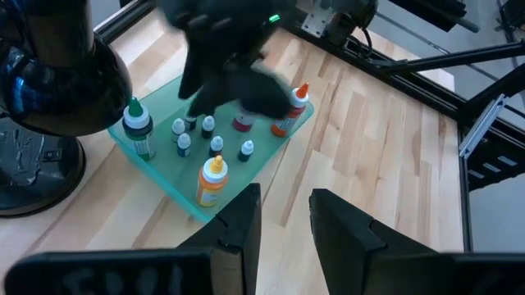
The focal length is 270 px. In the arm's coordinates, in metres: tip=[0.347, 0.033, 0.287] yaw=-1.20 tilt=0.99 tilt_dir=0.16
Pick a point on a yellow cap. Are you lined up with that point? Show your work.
Yellow cap: at (217, 163)
Spot straight below the gripper: (206, 287)
Offset right in the picture ≈ -0.015 m (measured in the arm's xy plane; from this camera angle, the point appears right of the landing spot)
Offset up in the picture ≈ 0.109 m
Picture right, in the arm's axes = (cos(yaw), sin(yaw)) = (cos(-1.20), sin(-1.20)) = (0.362, -0.932)
Picture up, in the arm's axes = (-sin(yaw), cos(yaw)) = (0.932, 0.362)
Move = offset right × picture right + offset up × picture up = -0.015 × (0.362, -0.932) + 0.109 × (0.932, 0.362) = (0.096, 0.053) m
New position = tip + move = (0.347, 0.033) + (0.096, 0.053) = (0.443, 0.086) m
Length of the move = √(0.096² + 0.053²) = 0.110 m
Lined up (within 0.02 m)? 0.110 ≥ 0.02, so no
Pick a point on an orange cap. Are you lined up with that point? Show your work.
Orange cap: at (301, 93)
Spot straight below the gripper: (206, 287)
Offset right in the picture ≈ 0.092 m
Offset up in the picture ≈ 0.244 m
Picture right, in the arm's axes = (cos(yaw), sin(yaw)) = (cos(-1.20), sin(-1.20)) = (0.362, -0.932)
Picture up, in the arm's axes = (-sin(yaw), cos(yaw)) = (0.932, 0.362)
Move = offset right × picture right + offset up × picture up = 0.092 × (0.362, -0.932) + 0.244 × (0.932, 0.362) = (0.261, 0.003) m
New position = tip + move = (0.347, 0.033) + (0.261, 0.003) = (0.608, 0.036) m
Length of the move = √(0.261² + 0.003²) = 0.261 m
Lined up (within 0.02 m)? 0.261 ≥ 0.02, so no
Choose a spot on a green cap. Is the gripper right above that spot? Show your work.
Green cap: at (135, 107)
Spot straight below the gripper: (206, 287)
Offset right in the picture ≈ -0.114 m
Offset up in the picture ≈ 0.162 m
Picture right, in the arm's axes = (cos(yaw), sin(yaw)) = (cos(-1.20), sin(-1.20)) = (0.362, -0.932)
Picture up, in the arm's axes = (-sin(yaw), cos(yaw)) = (0.932, 0.362)
Move = offset right × picture right + offset up × picture up = -0.114 × (0.362, -0.932) + 0.162 × (0.932, 0.362) = (0.110, 0.165) m
New position = tip + move = (0.347, 0.033) + (0.110, 0.165) = (0.457, 0.198) m
Length of the move = √(0.110² + 0.165²) = 0.198 m
Lined up (within 0.02 m)? 0.198 ≥ 0.02, so no
